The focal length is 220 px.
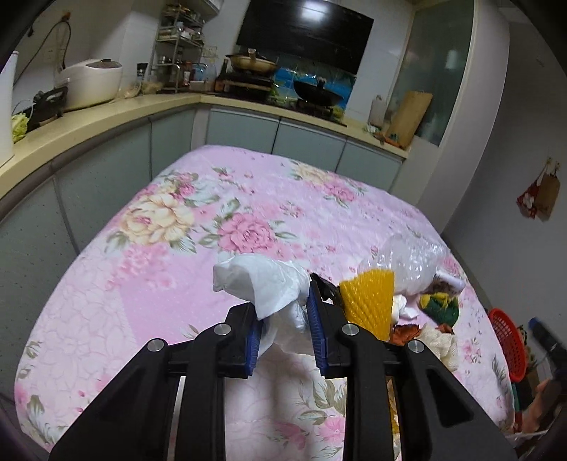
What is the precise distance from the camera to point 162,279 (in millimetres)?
194

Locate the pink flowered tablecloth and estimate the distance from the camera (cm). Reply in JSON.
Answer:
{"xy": [177, 248], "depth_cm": 23.2}

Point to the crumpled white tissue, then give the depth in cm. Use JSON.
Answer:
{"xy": [262, 279], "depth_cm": 9.4}

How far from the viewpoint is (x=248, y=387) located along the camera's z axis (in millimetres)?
138

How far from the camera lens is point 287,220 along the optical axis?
1.087ft

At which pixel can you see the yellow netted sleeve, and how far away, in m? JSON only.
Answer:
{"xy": [368, 301], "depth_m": 0.176}

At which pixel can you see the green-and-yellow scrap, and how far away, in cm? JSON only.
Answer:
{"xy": [439, 306], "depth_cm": 23.6}

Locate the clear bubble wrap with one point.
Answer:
(407, 262)

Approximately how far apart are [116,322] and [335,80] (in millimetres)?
1734

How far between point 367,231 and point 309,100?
1.093 m

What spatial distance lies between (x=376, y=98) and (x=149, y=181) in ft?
5.270

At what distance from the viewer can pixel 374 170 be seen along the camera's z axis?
1141mm

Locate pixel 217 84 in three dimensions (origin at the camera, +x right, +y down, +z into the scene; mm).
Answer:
(-458, -1044, 1199)

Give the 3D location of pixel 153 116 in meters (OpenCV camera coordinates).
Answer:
(-0.442, -0.405, 0.568)

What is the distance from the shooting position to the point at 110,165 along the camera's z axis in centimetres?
42.6

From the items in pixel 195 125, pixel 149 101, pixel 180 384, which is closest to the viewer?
pixel 180 384

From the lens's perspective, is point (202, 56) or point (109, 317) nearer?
point (109, 317)

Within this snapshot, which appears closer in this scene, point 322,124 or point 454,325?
point 454,325

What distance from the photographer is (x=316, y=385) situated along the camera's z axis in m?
0.151

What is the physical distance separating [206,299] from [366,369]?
0.172m

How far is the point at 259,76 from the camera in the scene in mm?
997

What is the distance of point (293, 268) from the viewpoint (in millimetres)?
111
